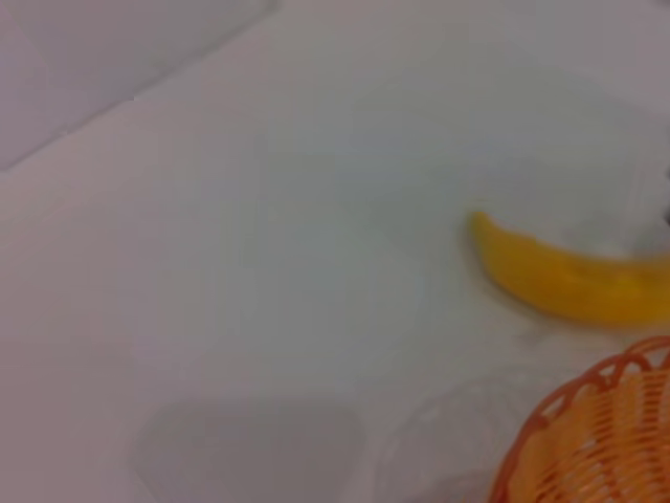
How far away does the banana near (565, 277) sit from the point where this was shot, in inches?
15.0 in
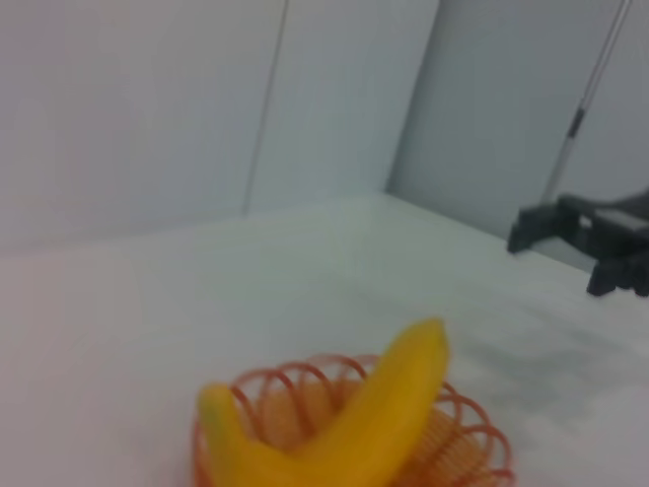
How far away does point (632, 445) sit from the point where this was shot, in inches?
17.7 in
